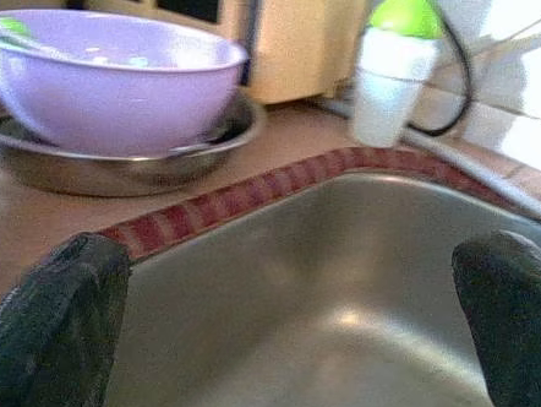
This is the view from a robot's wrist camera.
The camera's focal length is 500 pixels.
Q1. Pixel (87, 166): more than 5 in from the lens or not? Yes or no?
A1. Yes.

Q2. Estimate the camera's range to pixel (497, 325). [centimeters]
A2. 8.4 cm.

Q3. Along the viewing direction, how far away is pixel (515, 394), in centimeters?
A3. 7.8 cm.

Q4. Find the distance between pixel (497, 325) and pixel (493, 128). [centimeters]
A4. 36.9 cm.

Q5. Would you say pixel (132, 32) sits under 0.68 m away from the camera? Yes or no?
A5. Yes.

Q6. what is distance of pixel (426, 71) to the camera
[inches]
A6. 13.8 in.

